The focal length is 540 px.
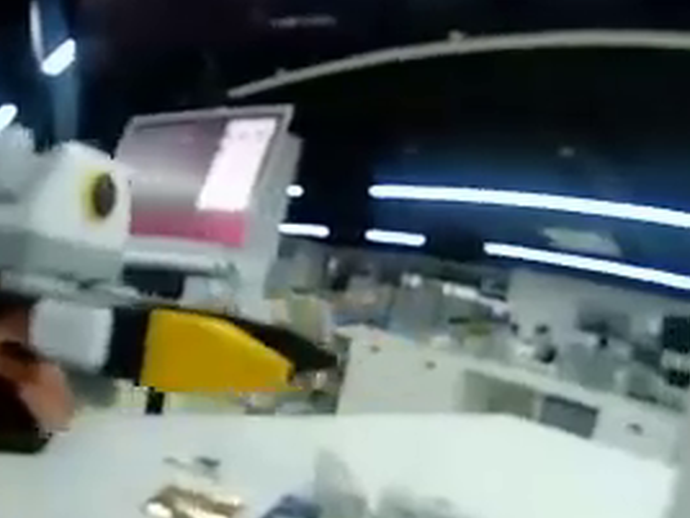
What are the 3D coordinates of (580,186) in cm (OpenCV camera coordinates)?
(214.9, -74.6, 463.6)

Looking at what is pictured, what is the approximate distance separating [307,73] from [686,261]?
4019 millimetres

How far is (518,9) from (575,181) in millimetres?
2309

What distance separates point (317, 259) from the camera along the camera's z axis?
557.6 cm

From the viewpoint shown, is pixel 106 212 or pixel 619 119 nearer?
pixel 106 212

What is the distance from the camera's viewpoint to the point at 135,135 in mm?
905

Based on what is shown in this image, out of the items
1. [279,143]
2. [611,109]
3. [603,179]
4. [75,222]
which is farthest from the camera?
[603,179]

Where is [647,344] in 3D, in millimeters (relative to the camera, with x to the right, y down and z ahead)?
(3054, 700, 4788)

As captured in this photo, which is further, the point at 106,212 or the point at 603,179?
the point at 603,179

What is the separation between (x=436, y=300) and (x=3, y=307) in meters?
5.355

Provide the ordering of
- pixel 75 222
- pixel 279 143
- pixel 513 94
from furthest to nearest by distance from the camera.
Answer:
1. pixel 513 94
2. pixel 279 143
3. pixel 75 222

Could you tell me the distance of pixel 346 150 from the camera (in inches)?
217.41

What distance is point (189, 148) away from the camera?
32.62 inches

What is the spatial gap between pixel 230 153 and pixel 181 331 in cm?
67.1

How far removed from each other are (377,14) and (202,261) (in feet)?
1.328

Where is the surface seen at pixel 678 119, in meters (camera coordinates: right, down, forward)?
(2.229, -1.063, 3.086)

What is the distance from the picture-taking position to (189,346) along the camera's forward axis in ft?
0.487

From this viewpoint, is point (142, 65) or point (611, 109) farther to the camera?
point (611, 109)

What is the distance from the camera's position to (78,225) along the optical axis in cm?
23.7

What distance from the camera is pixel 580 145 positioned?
13.211 ft

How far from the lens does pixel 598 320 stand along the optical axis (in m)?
5.120

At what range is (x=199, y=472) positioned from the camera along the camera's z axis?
414 mm

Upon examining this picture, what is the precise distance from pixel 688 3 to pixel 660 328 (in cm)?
356.0
